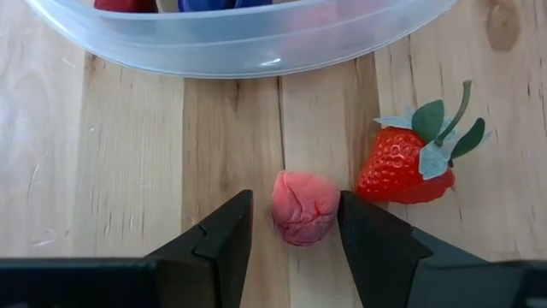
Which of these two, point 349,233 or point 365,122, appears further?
point 365,122

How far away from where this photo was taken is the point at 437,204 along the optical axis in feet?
0.393

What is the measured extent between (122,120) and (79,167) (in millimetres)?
27

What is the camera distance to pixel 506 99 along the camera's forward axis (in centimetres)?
12.7

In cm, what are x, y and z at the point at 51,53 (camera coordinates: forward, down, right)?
(12.6, -4.7, -10.3)

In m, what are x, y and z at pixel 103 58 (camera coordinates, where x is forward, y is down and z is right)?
(0.113, -0.040, -0.071)

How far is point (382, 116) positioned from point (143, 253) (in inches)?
4.66

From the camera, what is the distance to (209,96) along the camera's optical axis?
0.401 ft

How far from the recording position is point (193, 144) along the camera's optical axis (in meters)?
0.120

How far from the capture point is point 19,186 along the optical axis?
118mm

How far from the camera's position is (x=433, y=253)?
0.199 feet

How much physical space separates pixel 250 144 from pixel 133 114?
5.4cm

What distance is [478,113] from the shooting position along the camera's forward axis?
12.5cm

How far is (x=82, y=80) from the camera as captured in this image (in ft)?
0.409

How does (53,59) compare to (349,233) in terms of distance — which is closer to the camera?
(349,233)

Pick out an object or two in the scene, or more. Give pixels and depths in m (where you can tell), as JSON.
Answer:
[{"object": "tabletop", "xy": [112, 171], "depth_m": 0.120}, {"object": "toy strawberry", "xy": [413, 153], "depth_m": 0.098}, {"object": "clear tupperware", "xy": [248, 38]}]
